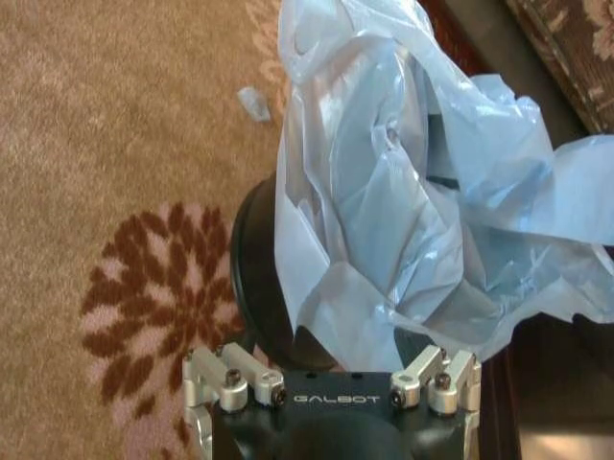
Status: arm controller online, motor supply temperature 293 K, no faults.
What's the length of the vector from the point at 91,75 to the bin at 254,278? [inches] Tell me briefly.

Best guess: 10.4 inches.

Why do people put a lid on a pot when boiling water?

A lid traps heat so the water boils faster.

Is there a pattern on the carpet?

Yes, there is.

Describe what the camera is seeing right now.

The camera looks down at a dark round bin with a pale plastic bag draped loosely over it. It stands on a tan carpet with a brown and pink floral design, and a small crumpled whitish scrap lies nearby. Part of a gripper is visible at the bottom edge.

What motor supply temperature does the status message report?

293 K

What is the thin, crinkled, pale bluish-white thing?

It is a plastic bag.

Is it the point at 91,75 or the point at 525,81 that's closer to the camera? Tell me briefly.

The point at 91,75, by the look of it.

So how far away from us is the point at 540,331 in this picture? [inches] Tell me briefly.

About 24.5 inches from the camera.

